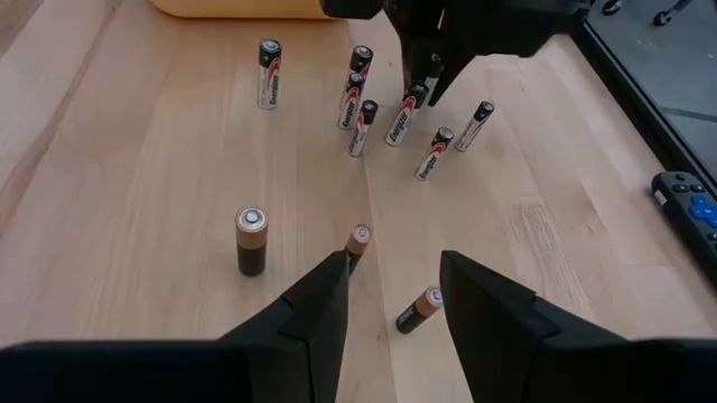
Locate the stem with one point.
This photo doesn't show any stem.
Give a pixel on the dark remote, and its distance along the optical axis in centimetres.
[689, 202], 28.8 cm
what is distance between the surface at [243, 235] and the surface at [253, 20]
24.0 cm or so.
